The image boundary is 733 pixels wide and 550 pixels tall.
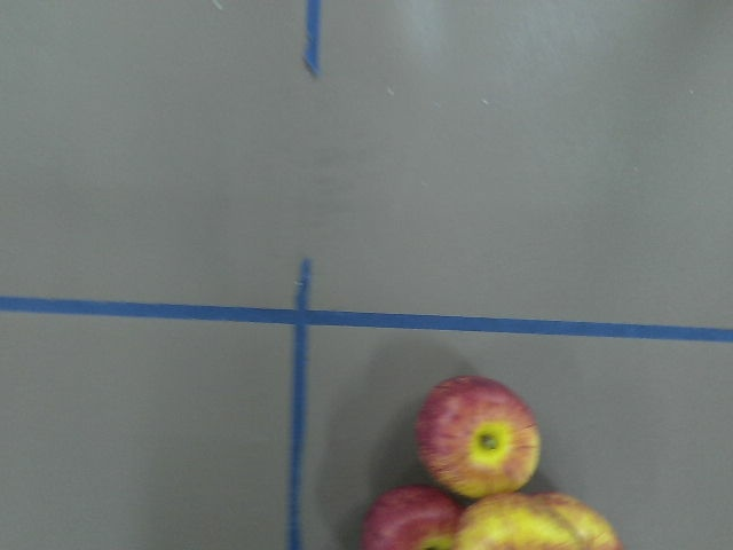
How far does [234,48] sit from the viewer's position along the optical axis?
0.339 meters

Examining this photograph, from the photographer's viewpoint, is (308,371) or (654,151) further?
(654,151)

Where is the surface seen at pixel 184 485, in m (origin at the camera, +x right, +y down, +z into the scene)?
(-0.109, 0.124, 0.320)

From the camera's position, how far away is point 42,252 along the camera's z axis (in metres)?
0.324

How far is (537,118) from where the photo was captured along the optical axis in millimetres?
349

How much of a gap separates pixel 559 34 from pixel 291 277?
239mm

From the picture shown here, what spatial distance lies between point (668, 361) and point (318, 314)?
23.0cm

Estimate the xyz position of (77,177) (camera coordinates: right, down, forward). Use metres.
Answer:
(-0.179, -0.063, 0.329)

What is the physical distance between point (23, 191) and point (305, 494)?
0.253m

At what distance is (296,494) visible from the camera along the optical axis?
12.69 inches

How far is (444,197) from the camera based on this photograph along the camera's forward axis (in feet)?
1.122

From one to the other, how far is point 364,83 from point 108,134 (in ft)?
0.539

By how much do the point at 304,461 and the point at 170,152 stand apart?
0.682 ft

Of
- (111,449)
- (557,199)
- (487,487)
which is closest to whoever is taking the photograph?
(487,487)

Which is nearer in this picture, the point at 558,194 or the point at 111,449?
the point at 111,449

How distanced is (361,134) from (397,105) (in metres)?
0.030

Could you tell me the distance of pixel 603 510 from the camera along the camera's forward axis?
0.337m

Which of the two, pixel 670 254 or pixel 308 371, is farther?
pixel 670 254

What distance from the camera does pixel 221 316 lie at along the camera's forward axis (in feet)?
1.076

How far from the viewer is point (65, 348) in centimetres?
32.1

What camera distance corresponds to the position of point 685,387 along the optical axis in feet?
1.143

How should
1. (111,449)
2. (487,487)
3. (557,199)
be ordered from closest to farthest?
(487,487) → (111,449) → (557,199)

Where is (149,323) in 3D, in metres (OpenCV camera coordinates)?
(-0.133, 0.028, 0.326)
